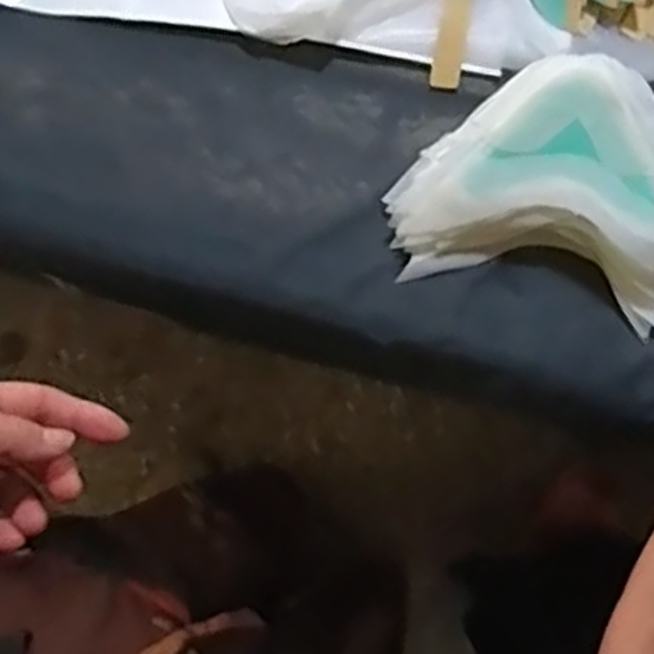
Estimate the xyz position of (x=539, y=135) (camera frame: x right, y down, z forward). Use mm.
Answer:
(134, -121, 558)

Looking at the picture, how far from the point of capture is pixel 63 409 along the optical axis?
50.7 centimetres

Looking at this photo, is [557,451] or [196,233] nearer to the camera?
[196,233]

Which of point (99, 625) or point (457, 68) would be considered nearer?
point (99, 625)

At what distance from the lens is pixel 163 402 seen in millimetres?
1442

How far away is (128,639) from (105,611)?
0.019 meters

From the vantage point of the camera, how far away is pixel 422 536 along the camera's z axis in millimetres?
1347

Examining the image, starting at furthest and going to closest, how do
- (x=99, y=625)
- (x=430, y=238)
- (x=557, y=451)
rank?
(x=557, y=451) → (x=430, y=238) → (x=99, y=625)

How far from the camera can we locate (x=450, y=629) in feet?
4.258

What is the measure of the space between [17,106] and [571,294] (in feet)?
1.307

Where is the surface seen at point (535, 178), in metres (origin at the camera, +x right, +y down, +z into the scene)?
(0.132, -0.094, 0.562)

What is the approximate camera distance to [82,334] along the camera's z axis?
141.6 cm

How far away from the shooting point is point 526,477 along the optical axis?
132.5cm

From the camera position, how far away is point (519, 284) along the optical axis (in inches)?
24.18

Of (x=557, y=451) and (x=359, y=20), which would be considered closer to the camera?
(x=359, y=20)

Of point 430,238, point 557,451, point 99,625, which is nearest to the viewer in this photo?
point 99,625

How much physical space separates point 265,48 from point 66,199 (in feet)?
0.554

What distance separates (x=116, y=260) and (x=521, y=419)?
2.852ft

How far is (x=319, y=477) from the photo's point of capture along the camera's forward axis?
4.475 feet

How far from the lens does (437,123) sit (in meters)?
0.632

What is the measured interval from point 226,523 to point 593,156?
497 mm

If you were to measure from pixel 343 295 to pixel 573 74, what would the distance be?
210 millimetres

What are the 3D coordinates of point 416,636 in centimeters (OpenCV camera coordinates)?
(13.7, 45.1, 137.1)
